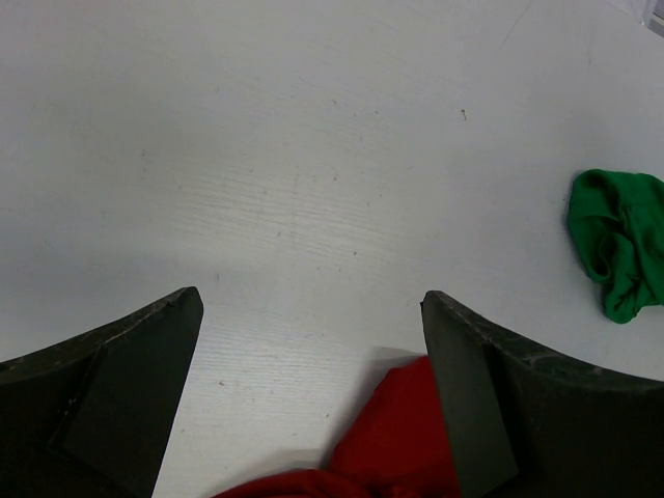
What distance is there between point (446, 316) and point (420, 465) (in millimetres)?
279

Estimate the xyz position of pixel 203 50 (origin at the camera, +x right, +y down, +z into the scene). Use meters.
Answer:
(-0.085, -0.144, 0.287)

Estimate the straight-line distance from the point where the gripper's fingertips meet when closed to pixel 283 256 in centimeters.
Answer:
17.1

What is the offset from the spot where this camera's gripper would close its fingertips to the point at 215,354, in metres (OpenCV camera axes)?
(-0.076, 0.059, 0.154)

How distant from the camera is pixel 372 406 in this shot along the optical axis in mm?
334

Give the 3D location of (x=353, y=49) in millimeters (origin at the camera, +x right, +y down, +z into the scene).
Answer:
(23, -164, 326)

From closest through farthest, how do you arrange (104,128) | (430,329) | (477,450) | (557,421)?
(557,421)
(477,450)
(430,329)
(104,128)

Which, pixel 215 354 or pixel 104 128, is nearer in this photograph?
pixel 104 128

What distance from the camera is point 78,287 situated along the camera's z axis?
26.9 cm

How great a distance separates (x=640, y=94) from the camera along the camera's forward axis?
45.0 cm

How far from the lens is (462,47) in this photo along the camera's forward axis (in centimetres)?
36.3

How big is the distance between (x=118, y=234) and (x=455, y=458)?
25.0 centimetres

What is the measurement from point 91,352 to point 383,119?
0.992 ft

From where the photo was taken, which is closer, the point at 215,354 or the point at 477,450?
the point at 477,450

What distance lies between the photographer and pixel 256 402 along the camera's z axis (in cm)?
31.8

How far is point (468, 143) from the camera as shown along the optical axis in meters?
0.372

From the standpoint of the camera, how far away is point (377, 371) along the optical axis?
0.354 m

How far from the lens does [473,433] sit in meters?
0.100

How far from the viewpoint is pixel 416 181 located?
35.5 centimetres

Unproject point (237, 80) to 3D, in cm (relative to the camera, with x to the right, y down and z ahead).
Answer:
(-6.4, -12.6, 29.6)

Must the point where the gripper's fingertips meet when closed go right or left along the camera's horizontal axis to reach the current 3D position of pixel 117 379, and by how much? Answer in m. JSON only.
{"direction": "left", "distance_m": 0.042}

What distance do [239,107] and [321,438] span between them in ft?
0.892

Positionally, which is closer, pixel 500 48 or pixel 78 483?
pixel 78 483

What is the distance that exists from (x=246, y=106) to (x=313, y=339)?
0.188m

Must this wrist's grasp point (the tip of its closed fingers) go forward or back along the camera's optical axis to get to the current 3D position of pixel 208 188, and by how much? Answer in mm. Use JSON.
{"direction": "forward", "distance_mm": 145}

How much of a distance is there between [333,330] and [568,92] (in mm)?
340

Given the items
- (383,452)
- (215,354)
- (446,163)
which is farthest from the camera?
(446,163)
